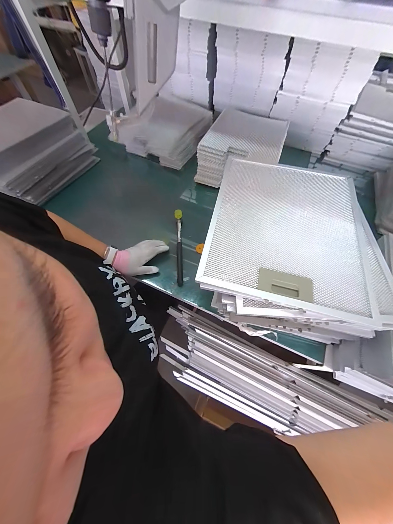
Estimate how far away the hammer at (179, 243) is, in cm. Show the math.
Edge pixels: (178, 209), (179, 287)
Real size parallel to the image plane ≈ 24.0 cm
Apparent size = √((179 - 178)² + (287 - 209)²) = 78 px
Focal length ≈ 180 px
Depth = focal length × real size / apparent size = 180 × 24.0 / 78 = 55.4 cm
